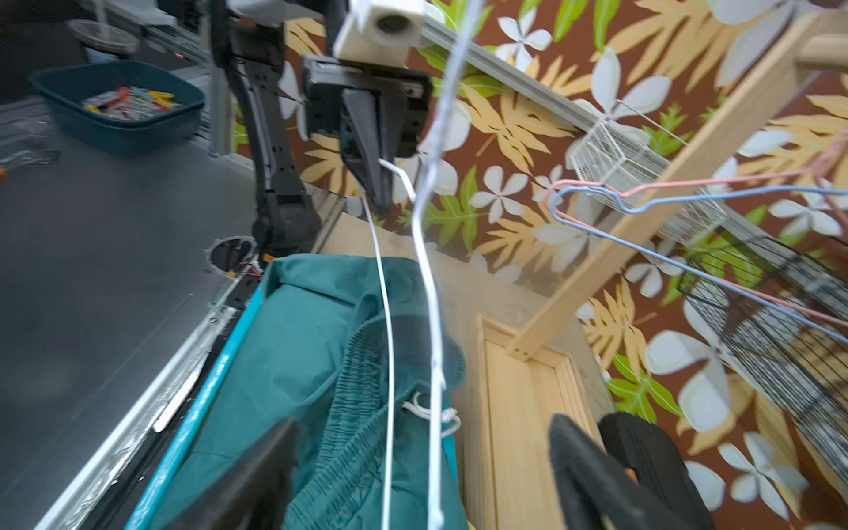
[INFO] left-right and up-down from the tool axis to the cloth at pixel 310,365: 10.8 cm left and 11.8 cm down.
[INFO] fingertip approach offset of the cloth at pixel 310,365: 14.9 cm.
